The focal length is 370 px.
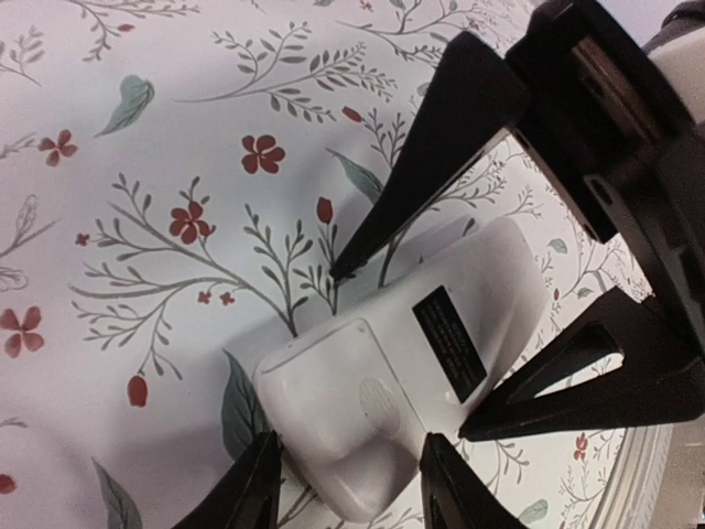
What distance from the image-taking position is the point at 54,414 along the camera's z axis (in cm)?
7.0

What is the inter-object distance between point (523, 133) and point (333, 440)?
0.108m

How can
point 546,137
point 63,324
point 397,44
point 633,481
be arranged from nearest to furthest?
point 63,324 → point 546,137 → point 397,44 → point 633,481

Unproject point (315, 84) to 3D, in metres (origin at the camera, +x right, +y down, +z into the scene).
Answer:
(-0.014, -0.073, 0.145)

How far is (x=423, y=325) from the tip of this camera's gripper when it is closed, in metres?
0.044

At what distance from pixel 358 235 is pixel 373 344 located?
31 mm

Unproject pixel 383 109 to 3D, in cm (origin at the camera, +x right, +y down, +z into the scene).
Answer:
(1.6, -6.8, 16.2)

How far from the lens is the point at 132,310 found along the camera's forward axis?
0.291 feet

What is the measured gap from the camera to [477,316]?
0.127 m

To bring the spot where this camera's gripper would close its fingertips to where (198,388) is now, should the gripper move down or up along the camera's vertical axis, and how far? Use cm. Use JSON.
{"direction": "up", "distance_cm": 1.8}

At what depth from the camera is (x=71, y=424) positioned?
71 millimetres

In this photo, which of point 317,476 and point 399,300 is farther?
point 399,300

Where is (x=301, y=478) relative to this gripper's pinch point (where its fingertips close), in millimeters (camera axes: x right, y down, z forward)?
(-14, 10, 2)

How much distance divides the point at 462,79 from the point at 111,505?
0.135 metres

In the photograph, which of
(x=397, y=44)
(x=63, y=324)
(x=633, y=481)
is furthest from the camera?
(x=633, y=481)

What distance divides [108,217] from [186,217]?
0.024 meters

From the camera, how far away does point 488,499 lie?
2.40 inches

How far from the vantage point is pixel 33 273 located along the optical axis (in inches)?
2.99

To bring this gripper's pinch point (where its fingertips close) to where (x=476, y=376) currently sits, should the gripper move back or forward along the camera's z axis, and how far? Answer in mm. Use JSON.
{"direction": "forward", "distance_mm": 27}

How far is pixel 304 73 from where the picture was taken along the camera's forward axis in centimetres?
14.4

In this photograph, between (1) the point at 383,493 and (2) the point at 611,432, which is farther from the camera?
(2) the point at 611,432

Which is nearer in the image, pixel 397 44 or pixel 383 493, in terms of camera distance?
pixel 383 493

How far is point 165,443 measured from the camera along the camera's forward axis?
8.3cm

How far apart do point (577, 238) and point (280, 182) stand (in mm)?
214

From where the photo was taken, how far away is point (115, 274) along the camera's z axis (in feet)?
0.291

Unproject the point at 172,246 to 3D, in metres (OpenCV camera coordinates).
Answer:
(-0.050, -0.004, 0.099)

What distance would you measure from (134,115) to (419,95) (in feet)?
0.446
